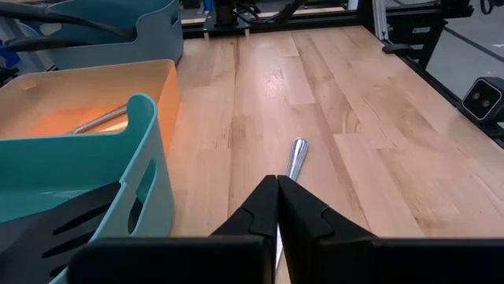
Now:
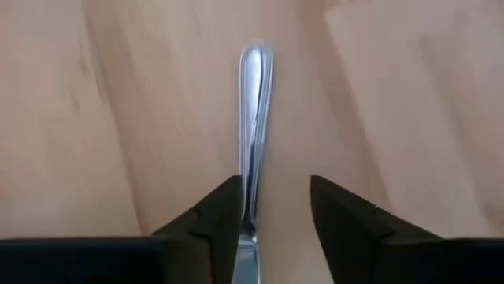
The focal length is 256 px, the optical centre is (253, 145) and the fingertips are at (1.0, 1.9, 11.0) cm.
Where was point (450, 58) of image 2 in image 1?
[392, 160]
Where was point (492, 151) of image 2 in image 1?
[417, 196]
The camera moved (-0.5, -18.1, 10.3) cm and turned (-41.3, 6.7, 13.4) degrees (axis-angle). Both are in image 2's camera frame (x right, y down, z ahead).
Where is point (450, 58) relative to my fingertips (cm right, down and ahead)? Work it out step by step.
In image 1: (392, 160)
Lens distortion: small
Corrected for the turn = (392, 160) rotated by (41.3, -6.7, -13.4) degrees = (365, -90)
Shift in y = -90 - 58 = -148 px
Pixels from centre = -90 - 145 = -235 px
Depth = (focal length * move down - pixels from centre * move ahead) / shift = (256 * (-18.1) - (-235) * 10.3) / (-148) = (-4633.6 - (-2420.5)) / (-148) = -2213.1 / (-148) = 15.0 cm
Right of the camera = (x - centre x) * depth / focal length = (450 - 253) * 15.0 / 256 = 11.5 cm
Down from the camera = (y - centre y) * depth / focal length = (58 - 145) * 15.0 / 256 = -5.1 cm
From the fingertips = (right, down, depth) - fingertips = (11.5, -5.1, 15.0) - (1.0, 1.9, 11.0) = (10.5, -7.0, 4.0) cm
If I closed now, would that point be between the fingertips? no
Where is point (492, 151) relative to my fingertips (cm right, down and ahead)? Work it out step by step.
In image 1: (417, 196)
Lens distortion: small
Corrected for the turn = (417, 196) rotated by (41.3, -6.7, -13.4) degrees = (387, -43)
Shift in y = -43 - 151 = -194 px
Pixels from centre = -43 - 145 = -188 px
Depth = (focal length * move down - pixels from centre * move ahead) / shift = (256 * (-18.1) - (-188) * 10.3) / (-194) = (-4633.6 - (-1936.4)) / (-194) = -2697.2 / (-194) = 13.9 cm
Right of the camera = (x - centre x) * depth / focal length = (492 - 253) * 13.9 / 256 = 13.0 cm
Down from the camera = (y - centre y) * depth / focal length = (151 - 145) * 13.9 / 256 = 0.3 cm
From the fingertips = (right, down, depth) - fingertips = (13.0, 0.3, 13.9) - (1.0, 1.9, 11.0) = (12.0, -1.6, 2.9) cm
If I closed now, would that point be between the fingertips? no
